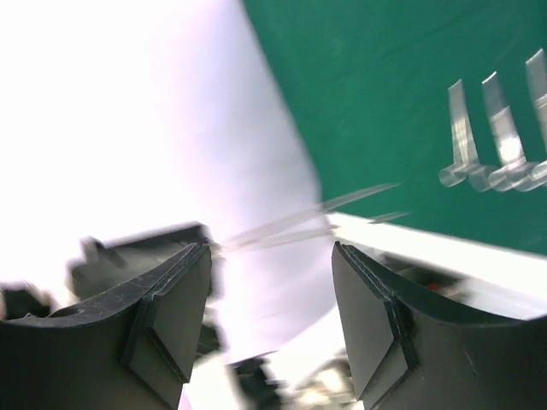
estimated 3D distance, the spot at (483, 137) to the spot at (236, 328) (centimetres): 69.3
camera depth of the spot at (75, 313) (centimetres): 7.0
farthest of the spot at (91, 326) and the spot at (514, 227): spot at (514, 227)
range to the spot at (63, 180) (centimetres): 69.1
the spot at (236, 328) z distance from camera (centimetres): 85.4
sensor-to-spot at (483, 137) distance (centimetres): 40.9
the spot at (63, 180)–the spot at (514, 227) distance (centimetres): 79.4
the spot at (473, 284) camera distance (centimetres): 54.8
